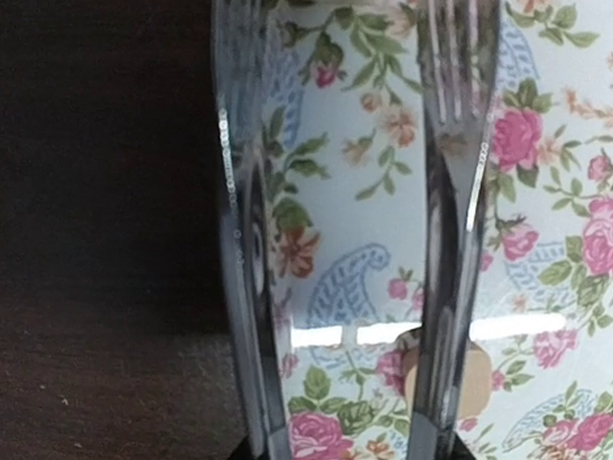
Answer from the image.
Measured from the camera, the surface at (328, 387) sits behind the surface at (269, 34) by 1.4 in.
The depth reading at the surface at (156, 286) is 4.6 in.
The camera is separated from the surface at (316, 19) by 3.9 in.
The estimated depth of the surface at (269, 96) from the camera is 4.0 in.
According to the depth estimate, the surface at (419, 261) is 4.6 in from the camera.
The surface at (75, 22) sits 3.8 in from the camera.
